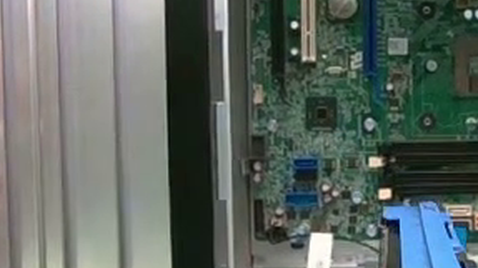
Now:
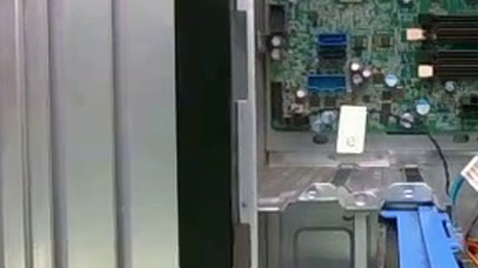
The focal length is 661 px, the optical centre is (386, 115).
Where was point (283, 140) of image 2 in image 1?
[265, 247]
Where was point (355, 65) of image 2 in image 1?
[325, 186]
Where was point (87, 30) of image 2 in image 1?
[94, 150]
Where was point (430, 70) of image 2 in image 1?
[389, 192]
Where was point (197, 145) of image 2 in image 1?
out of view
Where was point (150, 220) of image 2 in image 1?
out of view
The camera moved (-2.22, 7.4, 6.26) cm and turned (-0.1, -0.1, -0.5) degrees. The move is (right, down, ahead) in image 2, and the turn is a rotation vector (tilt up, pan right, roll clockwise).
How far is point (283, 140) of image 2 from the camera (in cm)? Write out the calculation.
In image 1: (265, 247)
Lens distortion: small
Without the rotation = (265, 247) rotated by (0.1, 0.1, 0.5) degrees = (265, 245)
Disparity in y = 245 − 140 = 105 px
Pixels from centre = 245 − 115 = 130 px
Depth = (focal length × move down − pixels from centre × move ahead) / disparity = (661 × 7.4 − 130 × 6.26) / 105 = (4891.4 − 813.8) / 105 = 4077.6 / 105 = 38.8 cm
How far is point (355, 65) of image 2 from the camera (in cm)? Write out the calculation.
In image 1: (325, 186)
Lens distortion: small
Without the rotation = (325, 186) rotated by (0.1, 0.1, 0.5) degrees = (326, 184)
Disparity in y = 184 − 65 = 119 px
Pixels from centre = 184 − 115 = 69 px
Depth = (focal length × move down − pixels from centre × move ahead) / disparity = (661 × 7.4 − 69 × 6.26) / 119 = (4891.4 − 431.94) / 119 = 4459.46 / 119 = 37.5 cm
